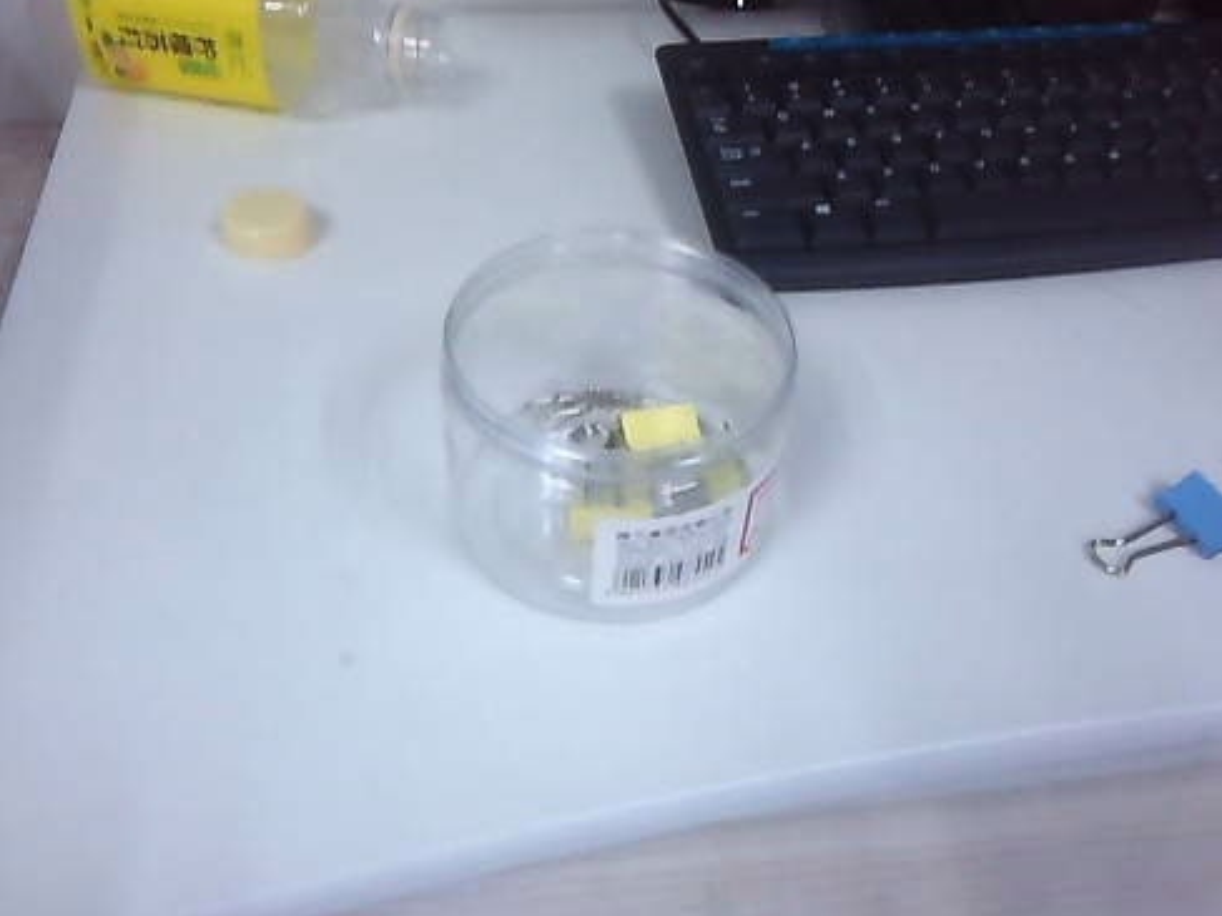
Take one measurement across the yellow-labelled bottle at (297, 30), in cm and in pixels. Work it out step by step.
Physical size ≈ 15.8 cm
Edge pixels: (54, 0), (443, 49)
Apparent size = √((443 − 54)² + (49 − 0)²) = 392 px
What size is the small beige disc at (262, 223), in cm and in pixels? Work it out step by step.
Physical size ≈ 3.2 cm
Edge pixels: (222, 223), (312, 223)
Apparent size = 312 − 222 = 90 px
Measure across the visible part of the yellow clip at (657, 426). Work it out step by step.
Physical size ≈ 2.6 cm
Edge pixels: (622, 431), (699, 421)
Apparent size = √((699 − 622)² + (431 − 421)²) = 78 px
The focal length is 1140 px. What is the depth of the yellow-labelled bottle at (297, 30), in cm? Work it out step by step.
Depth = focal length × physical size / apparent size = 1140 × 15.8 / 392 = 45.9 cm
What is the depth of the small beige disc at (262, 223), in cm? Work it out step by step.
Depth = focal length × physical size / apparent size = 1140 × 3.2 / 90 = 40.5 cm
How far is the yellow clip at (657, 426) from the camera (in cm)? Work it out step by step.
Depth = focal length × physical size / apparent size = 1140 × 2.6 / 78 = 38.0 cm
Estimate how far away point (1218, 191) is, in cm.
44.5
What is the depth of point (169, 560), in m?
0.33
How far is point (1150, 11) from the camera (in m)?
0.55
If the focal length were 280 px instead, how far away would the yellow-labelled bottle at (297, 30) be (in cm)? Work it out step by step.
Depth = focal length × physical size / apparent size = 280 × 15.8 / 392 = 11.3 cm
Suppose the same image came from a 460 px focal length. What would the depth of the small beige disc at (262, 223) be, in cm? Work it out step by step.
Depth = focal length × physical size / apparent size = 460 × 3.2 / 90 = 16.4 cm
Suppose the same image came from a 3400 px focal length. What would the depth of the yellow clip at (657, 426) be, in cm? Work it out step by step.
Depth = focal length × physical size / apparent size = 3400 × 2.6 / 78 = 113.3 cm
